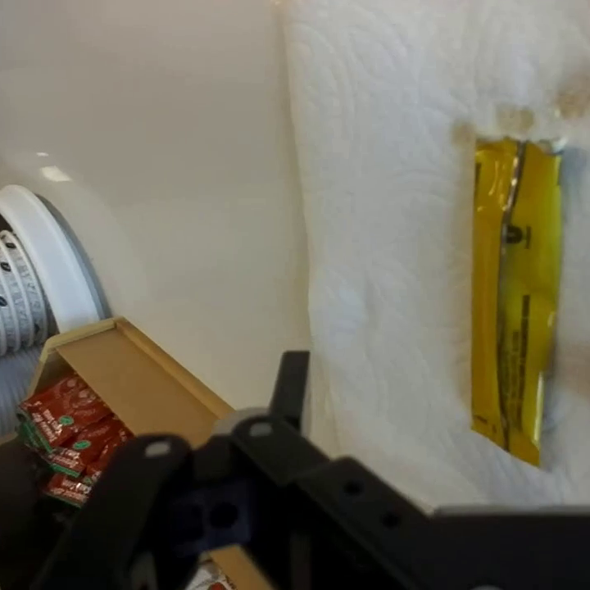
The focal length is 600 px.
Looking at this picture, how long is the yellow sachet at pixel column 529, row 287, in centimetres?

That's around 9.4cm.

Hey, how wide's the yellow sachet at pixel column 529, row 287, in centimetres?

Maybe 2.5cm.

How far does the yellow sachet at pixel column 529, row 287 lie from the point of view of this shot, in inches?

The camera is 6.5in from the yellow sachet at pixel column 529, row 287.

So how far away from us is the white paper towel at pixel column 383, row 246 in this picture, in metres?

Roughly 0.209m.

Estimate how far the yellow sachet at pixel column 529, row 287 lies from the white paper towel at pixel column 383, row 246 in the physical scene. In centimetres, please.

~5.9cm

